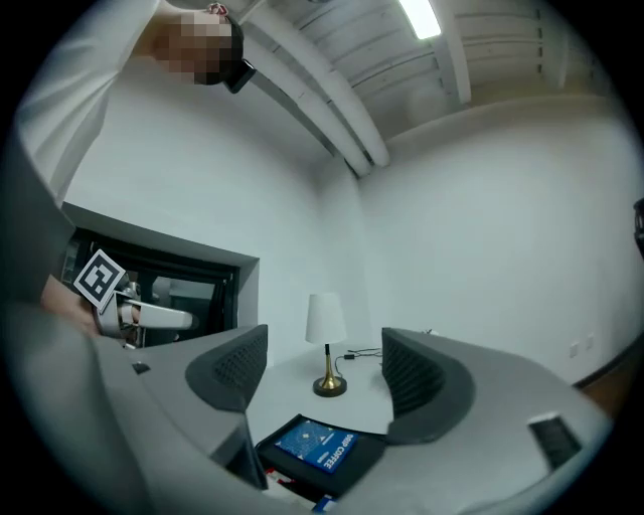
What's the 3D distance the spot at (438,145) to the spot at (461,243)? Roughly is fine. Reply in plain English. distance from the spot at (438,145) to the spot at (461,243) is roughly 34in
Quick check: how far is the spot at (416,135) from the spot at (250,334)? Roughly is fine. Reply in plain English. A straight line from the spot at (416,135) to the spot at (250,334) would be 68in long.
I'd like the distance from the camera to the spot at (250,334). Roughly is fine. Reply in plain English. The spot at (250,334) has a depth from the camera of 3in.
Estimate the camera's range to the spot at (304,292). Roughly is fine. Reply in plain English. The camera sees the spot at (304,292) at a depth of 40in.
